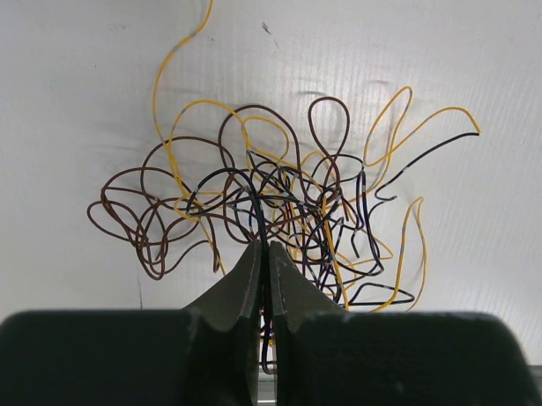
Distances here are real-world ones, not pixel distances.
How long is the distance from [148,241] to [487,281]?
282mm

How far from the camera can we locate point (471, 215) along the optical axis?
26.7cm

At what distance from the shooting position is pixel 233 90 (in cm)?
22.1

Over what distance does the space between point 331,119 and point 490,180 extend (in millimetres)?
132

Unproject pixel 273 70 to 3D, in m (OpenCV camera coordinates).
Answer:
(0.000, -0.083, 0.219)

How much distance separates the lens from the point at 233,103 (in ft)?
0.733

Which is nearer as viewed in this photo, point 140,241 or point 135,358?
point 135,358

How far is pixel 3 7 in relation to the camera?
0.640 feet

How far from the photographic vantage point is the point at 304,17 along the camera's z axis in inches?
8.25

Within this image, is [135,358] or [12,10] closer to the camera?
[135,358]

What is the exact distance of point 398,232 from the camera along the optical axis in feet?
0.880

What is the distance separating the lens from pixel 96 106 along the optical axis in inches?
8.54

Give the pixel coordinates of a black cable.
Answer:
[262, 211]

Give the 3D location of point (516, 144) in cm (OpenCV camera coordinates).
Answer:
(17.6, -4.2, 25.0)

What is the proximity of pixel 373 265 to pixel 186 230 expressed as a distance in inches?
5.92

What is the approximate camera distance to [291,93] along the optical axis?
22.5 centimetres

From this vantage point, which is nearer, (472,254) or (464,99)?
(464,99)

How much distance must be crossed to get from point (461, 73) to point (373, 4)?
75 mm
